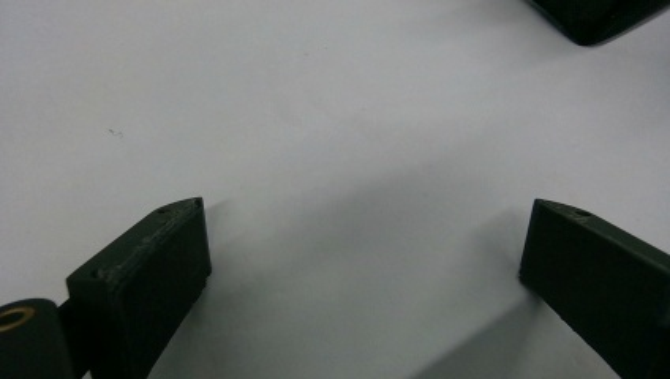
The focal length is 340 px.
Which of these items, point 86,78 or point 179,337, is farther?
point 86,78

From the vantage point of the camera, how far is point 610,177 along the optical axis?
11.6 centimetres

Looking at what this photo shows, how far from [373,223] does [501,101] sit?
71mm

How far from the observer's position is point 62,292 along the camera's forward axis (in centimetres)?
9.4

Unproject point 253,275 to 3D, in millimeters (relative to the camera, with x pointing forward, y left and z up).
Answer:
(104, 25, -26)

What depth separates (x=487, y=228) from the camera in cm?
10.9

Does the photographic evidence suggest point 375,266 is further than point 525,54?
No

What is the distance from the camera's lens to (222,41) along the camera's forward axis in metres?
0.150

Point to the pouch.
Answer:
[601, 11]

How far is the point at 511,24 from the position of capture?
0.492 ft

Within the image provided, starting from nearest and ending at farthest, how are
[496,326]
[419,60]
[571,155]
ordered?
[496,326], [571,155], [419,60]

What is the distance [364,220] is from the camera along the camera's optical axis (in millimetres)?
111

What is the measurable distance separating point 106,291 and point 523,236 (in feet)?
0.362

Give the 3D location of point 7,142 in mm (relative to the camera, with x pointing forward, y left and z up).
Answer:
(128, 124, 18)

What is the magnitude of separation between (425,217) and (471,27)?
0.094 metres

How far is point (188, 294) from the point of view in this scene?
7.9 cm

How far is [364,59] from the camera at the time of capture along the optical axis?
14.3cm

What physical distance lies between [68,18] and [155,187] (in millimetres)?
109
